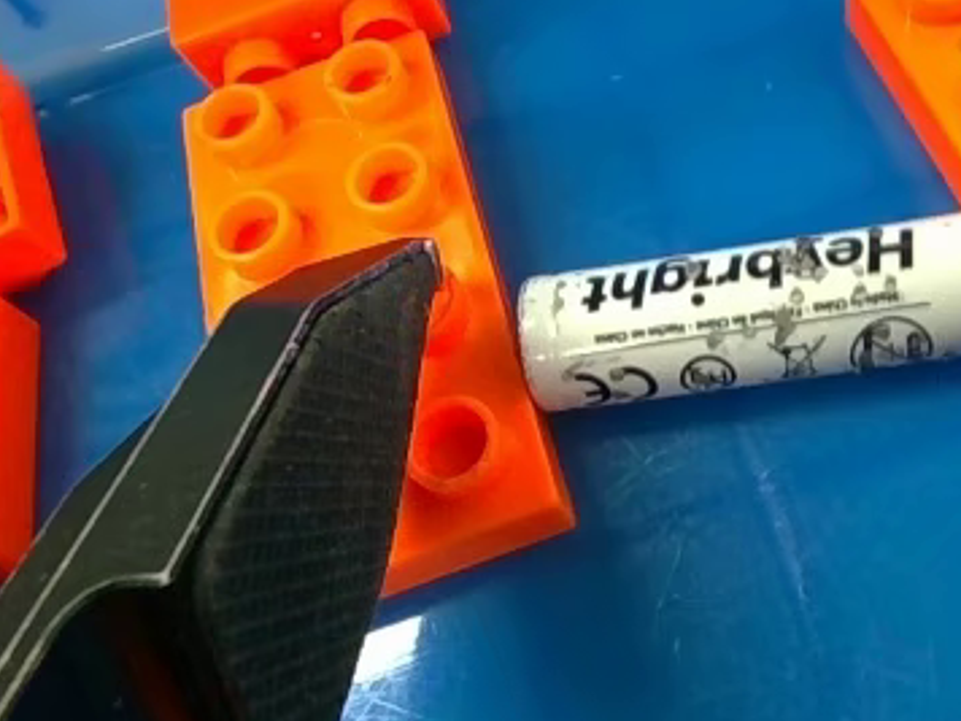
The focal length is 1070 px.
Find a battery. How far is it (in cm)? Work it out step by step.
Location: (767, 309)
Endpoints: (760, 245), (781, 378)
Size in pixels = sqrt((781 - 760)^2 + (378 - 245)^2) = 135 px
Physical size ≈ 1.5 cm
Distance = focal length * physical size / size in pixels = 1070 * 1.5 / 135 = 11.9 cm
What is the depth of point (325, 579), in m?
0.072
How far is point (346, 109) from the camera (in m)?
0.132
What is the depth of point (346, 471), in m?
0.078
